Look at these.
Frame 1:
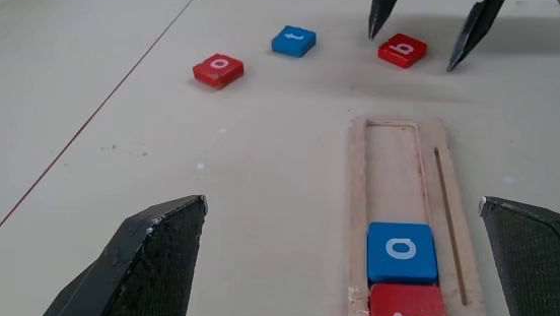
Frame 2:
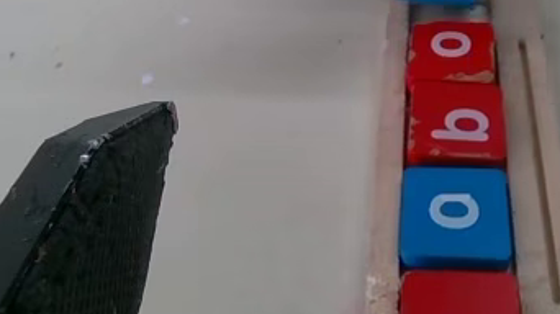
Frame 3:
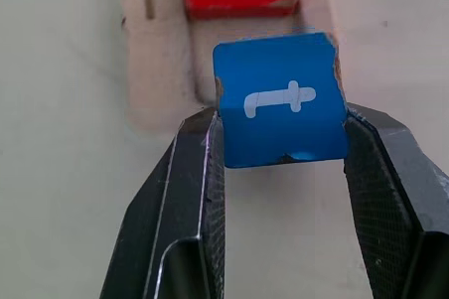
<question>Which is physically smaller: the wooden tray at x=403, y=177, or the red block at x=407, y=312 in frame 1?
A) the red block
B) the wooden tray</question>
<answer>A</answer>
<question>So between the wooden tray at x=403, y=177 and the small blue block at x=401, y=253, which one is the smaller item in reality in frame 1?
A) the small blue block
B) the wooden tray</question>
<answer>A</answer>
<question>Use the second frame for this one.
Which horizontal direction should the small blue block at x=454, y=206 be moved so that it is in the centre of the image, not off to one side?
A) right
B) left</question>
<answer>B</answer>
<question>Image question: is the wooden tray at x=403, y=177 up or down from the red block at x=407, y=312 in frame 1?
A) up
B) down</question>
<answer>A</answer>
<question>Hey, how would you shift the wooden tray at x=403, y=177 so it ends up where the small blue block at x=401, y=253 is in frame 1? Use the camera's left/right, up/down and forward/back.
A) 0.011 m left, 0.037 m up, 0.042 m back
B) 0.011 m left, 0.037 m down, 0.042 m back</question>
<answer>B</answer>
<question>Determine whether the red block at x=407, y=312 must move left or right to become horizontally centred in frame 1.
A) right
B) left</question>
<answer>B</answer>
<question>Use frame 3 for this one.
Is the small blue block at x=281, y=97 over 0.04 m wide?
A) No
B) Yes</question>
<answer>A</answer>
